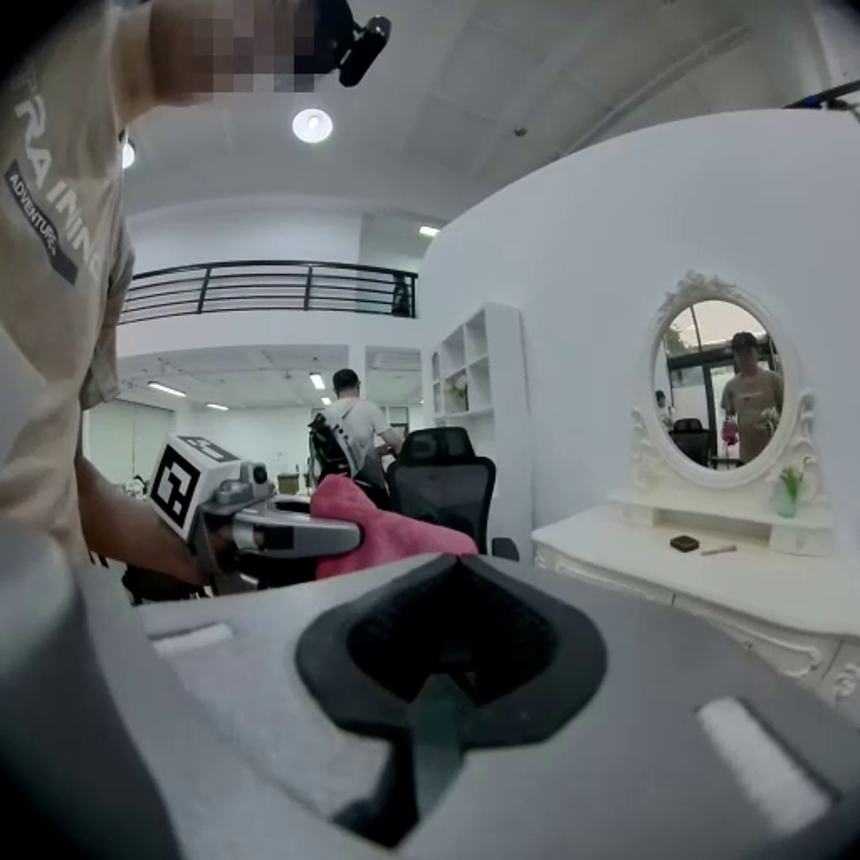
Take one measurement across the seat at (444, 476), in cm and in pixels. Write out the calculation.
Physical size ~ 49.7 cm
Opposite edges: (398, 455), (491, 499)
Size in the image = sqrt((491 - 398)**2 + (499 - 455)**2) = 103 px
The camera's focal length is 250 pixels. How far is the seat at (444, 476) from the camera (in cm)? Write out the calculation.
Distance from the camera = focal length * physical size / size in the image = 250 * 49.7 / 103 = 120.6 cm
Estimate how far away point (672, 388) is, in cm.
79.4
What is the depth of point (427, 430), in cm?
124.7
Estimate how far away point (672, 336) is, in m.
0.767
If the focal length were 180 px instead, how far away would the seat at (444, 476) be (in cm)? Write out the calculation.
Distance from the camera = focal length * physical size / size in the image = 180 * 49.7 / 103 = 86.9 cm
